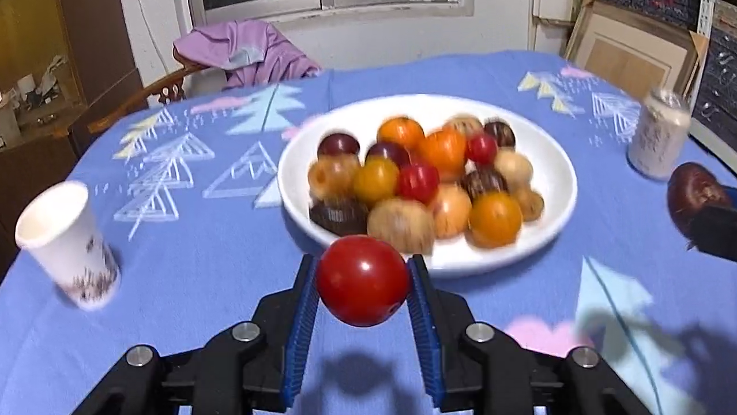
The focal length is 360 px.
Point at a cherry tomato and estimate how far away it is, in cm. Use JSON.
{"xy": [361, 276], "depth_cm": 10.3}
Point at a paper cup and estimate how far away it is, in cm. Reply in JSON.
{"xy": [57, 229], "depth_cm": 18.3}
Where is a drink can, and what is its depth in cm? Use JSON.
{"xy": [662, 130], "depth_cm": 26.8}
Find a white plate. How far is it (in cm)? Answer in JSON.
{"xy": [554, 174], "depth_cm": 28.2}
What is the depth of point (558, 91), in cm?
47.2
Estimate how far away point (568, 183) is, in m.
0.26
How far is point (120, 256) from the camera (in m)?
0.26
